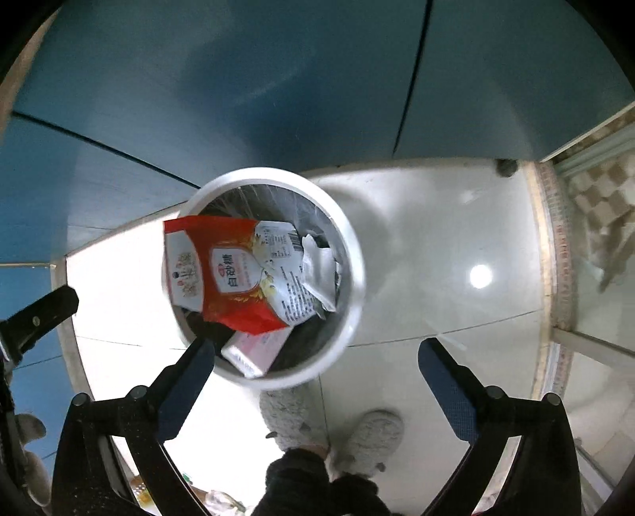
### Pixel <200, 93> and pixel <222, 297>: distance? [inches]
8.2 in

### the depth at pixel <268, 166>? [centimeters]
37.3 cm

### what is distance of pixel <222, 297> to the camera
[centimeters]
24.8 cm

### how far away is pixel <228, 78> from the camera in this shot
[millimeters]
152 mm

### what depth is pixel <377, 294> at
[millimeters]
482 mm

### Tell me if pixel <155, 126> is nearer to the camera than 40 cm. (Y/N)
Y

